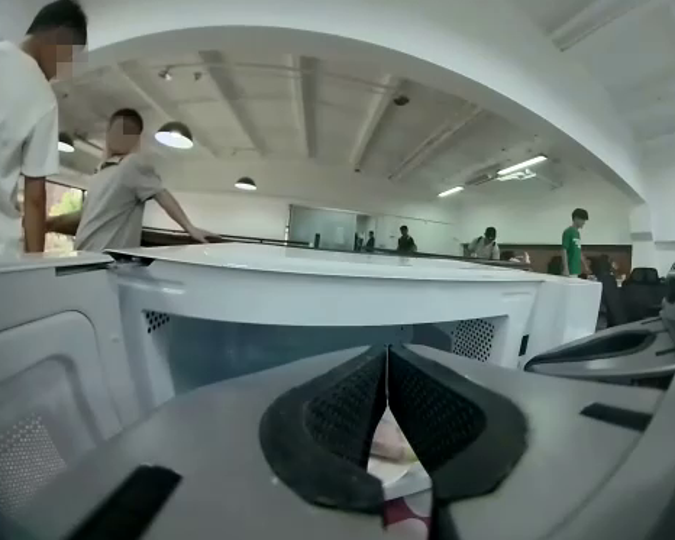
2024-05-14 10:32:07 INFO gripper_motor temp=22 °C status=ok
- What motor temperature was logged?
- 22 °C
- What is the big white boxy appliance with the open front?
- It is a microwave.
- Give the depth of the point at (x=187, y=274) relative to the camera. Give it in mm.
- ~121 mm
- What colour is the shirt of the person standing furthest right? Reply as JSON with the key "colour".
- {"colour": "green"}
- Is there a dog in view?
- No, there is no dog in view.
